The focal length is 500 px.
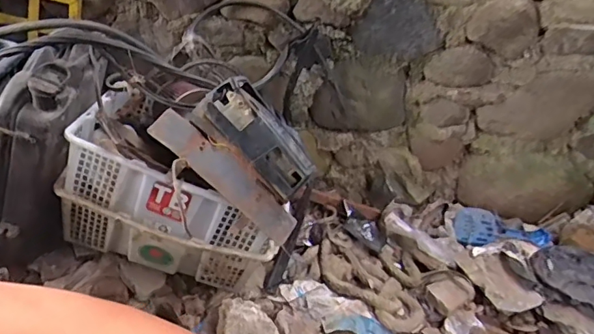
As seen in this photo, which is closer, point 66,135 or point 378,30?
point 66,135

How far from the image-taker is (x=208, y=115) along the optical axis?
3.227 ft

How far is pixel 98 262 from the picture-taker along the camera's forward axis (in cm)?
111.2

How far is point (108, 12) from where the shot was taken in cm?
125.1

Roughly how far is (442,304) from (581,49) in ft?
2.12

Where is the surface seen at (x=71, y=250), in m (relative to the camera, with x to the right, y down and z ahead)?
(-0.539, 0.200, 1.142)

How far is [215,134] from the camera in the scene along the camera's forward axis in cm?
99.1

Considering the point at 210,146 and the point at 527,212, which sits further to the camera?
the point at 527,212

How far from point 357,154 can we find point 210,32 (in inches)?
20.22

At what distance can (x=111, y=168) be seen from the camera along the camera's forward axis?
95.7 centimetres

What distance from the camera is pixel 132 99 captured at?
3.866 feet

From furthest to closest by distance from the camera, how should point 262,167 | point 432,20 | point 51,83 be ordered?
point 432,20 → point 262,167 → point 51,83

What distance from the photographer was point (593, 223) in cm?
140.4

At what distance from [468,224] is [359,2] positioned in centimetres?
64.4

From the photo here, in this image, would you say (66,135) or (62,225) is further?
(62,225)

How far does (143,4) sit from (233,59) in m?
0.26

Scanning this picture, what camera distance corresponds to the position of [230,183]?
3.198 ft

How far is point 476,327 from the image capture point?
118.5 centimetres

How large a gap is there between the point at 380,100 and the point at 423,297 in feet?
1.64

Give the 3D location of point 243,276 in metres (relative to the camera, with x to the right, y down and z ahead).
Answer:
(-0.123, 0.242, 1.110)

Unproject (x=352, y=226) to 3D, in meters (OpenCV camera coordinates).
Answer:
(0.141, 0.160, 1.375)

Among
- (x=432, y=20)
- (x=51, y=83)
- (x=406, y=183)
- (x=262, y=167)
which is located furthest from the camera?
(x=406, y=183)

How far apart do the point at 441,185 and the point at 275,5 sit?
2.209 ft
